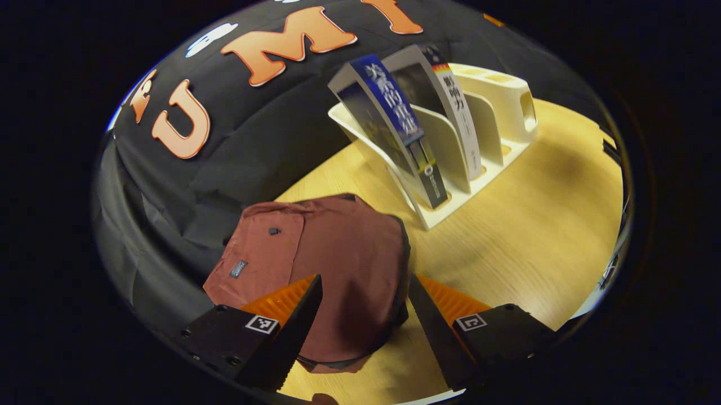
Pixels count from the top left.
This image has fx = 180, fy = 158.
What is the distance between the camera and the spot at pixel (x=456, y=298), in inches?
3.7 in
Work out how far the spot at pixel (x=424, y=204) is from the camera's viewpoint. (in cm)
27.5 cm
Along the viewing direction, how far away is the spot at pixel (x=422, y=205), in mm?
276 mm
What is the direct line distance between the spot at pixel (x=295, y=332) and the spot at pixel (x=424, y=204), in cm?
25.9 cm
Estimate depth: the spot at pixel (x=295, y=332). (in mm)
75 mm
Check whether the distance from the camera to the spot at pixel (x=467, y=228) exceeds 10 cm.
Yes
